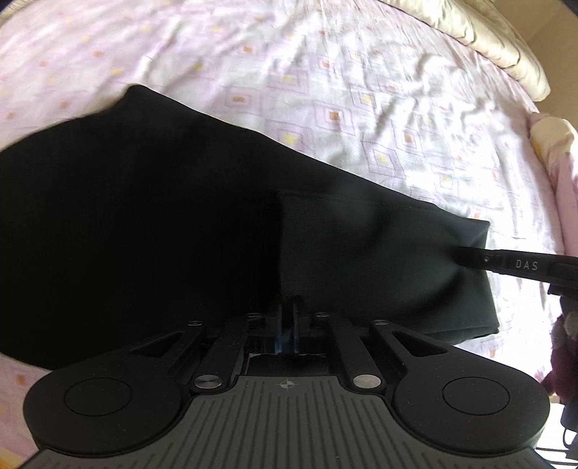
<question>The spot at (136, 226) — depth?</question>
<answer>14.6 cm</answer>
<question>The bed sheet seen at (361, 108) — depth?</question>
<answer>24.2 cm</answer>
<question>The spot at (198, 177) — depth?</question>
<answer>16.0 cm</answer>
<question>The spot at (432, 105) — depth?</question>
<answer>28.9 cm</answer>
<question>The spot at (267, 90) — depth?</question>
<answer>21.5 cm</answer>
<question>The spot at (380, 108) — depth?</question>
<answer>25.1 cm</answer>
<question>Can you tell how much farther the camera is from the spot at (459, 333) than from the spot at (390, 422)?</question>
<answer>13.2 cm</answer>
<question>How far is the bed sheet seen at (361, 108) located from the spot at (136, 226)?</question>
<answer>23.1 cm</answer>
